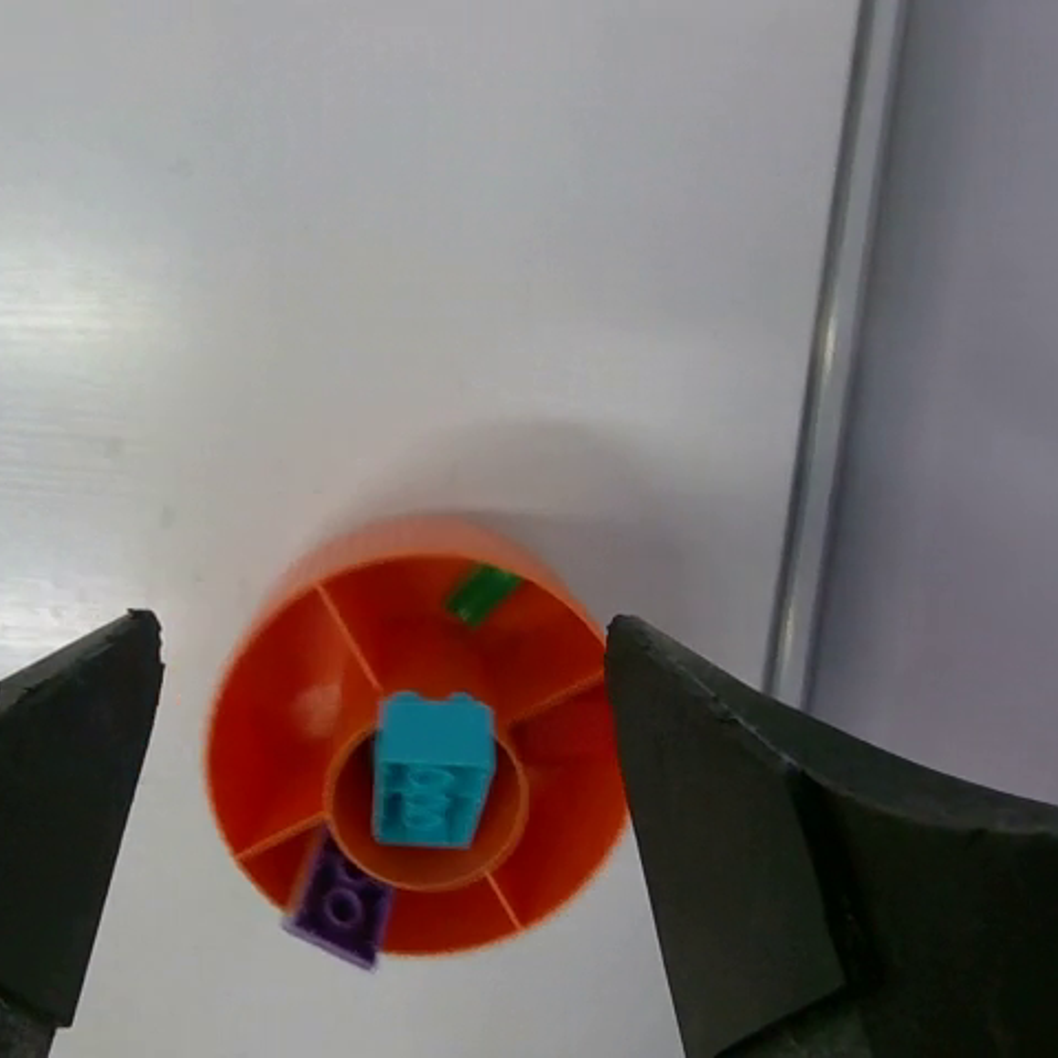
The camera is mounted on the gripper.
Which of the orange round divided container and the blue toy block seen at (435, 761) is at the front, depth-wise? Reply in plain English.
The blue toy block, it seems.
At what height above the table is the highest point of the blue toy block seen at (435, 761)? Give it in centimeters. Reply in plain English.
Its top is 14.0 cm up.
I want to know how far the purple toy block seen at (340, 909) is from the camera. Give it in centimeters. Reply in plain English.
I'd say 29.3 cm.
